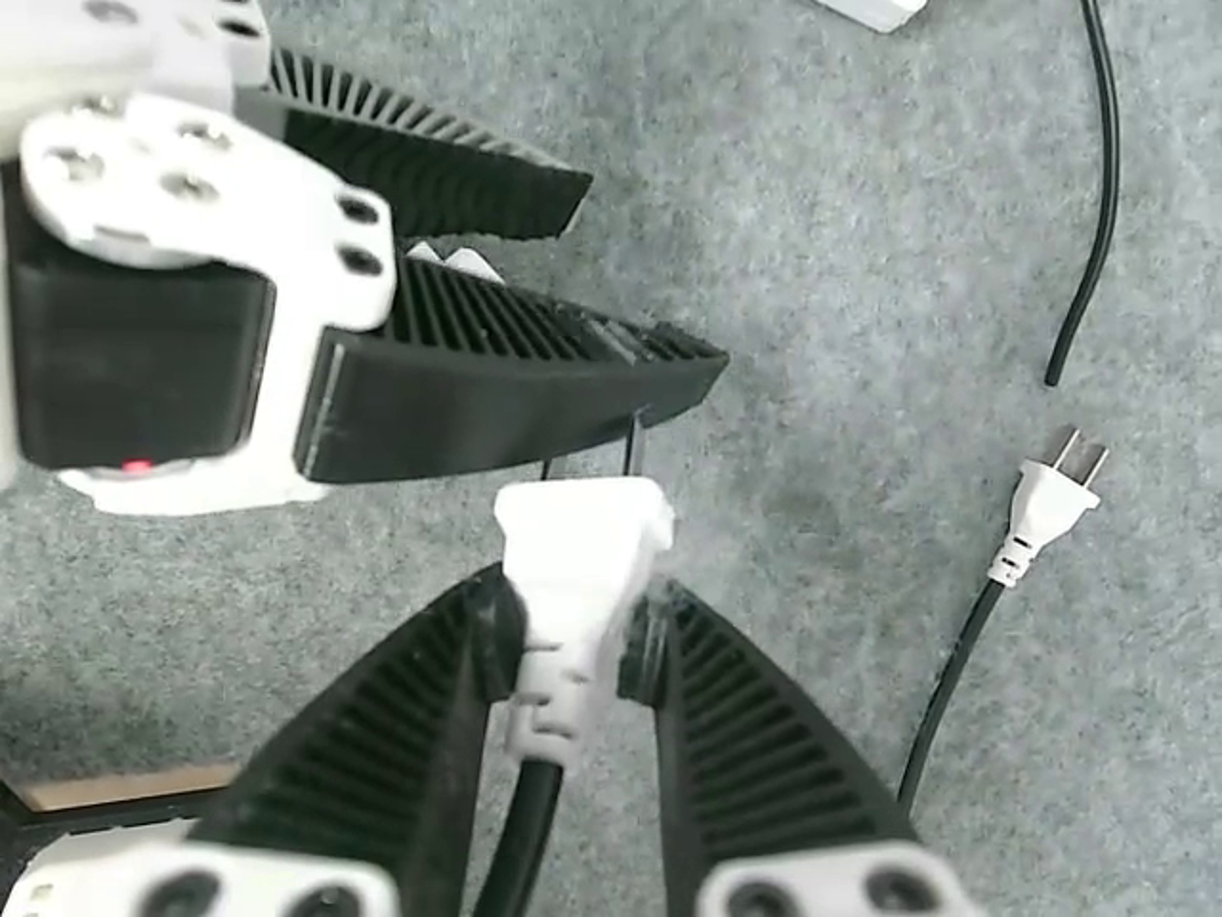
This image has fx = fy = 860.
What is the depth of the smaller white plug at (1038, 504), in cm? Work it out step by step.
Actual size: about 2.1 cm
Edge pixels: (1020, 485), (1065, 532)
Size in pixels = sqrt((1065 - 1020)^2 + (532 - 485)^2) = 65 px
Depth = focal length * actual size / size in pixels = 860 * 2.1 / 65 = 27.8 cm
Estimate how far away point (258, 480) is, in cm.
10.6
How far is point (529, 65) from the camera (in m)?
0.242
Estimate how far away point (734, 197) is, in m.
0.260
